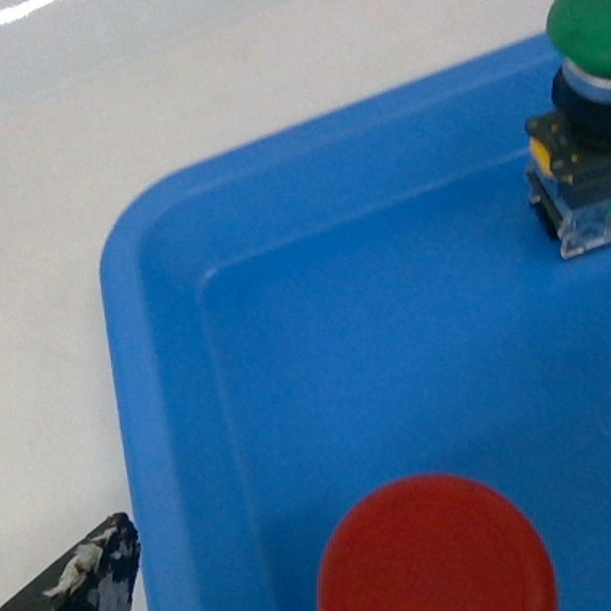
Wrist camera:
Along the camera's viewing axis, the red-capped push button located at 438,598 is 0.099 metres out.
Taken left-right from the claw, the red-capped push button located at 438,598 is located 0.005 metres right.
In the wrist camera image, the vertical offset of the red-capped push button located at 438,598 from the gripper's pointing line is 0.009 metres down.
